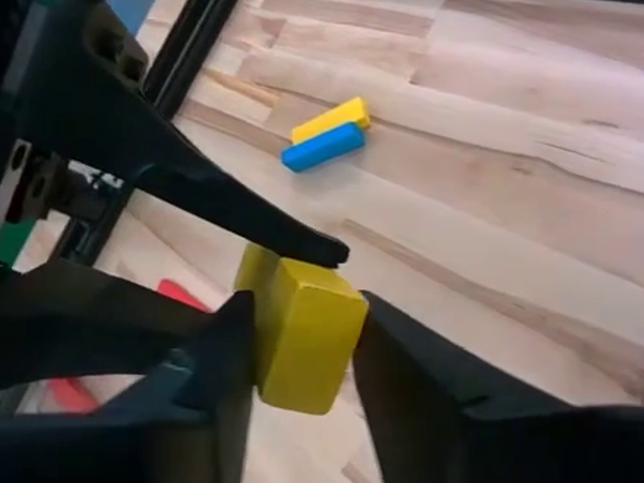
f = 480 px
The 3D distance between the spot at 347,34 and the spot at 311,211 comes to 18.9 centimetres.
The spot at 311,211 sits 44.9 centimetres from the camera.
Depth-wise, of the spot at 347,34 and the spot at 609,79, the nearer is the spot at 609,79.
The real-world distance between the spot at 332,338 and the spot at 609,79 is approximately 35.3 centimetres.
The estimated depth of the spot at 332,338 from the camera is 9.4 centimetres.
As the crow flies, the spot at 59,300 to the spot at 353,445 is 31.7 centimetres.
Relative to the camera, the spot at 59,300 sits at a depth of 10.3 centimetres.
